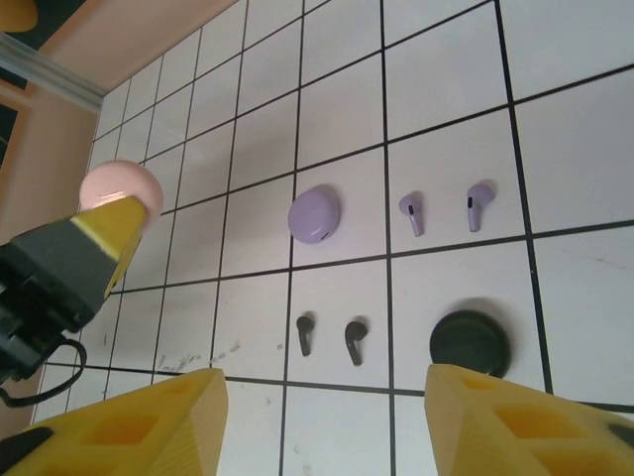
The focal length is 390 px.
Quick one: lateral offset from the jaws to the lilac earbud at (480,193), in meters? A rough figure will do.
right by 0.11 m
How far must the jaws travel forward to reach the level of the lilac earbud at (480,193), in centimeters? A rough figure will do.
roughly 19 cm
